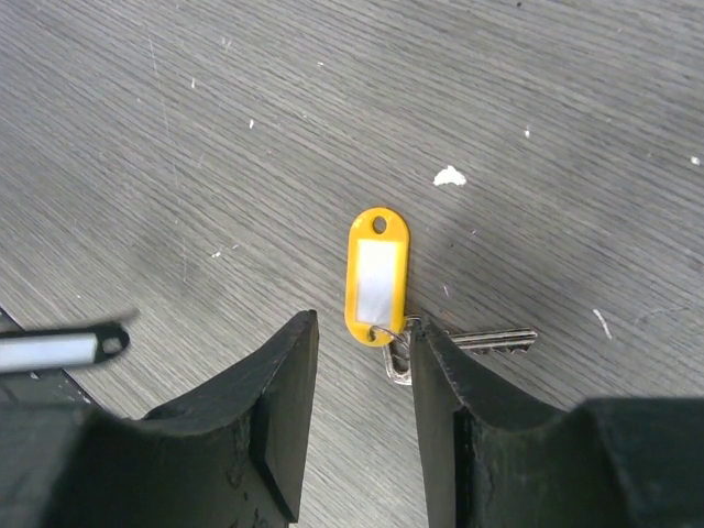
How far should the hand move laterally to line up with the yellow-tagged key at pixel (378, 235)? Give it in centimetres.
right by 0.6 centimeters
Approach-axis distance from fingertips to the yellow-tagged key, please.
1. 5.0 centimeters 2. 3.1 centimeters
2. 3.1 centimeters
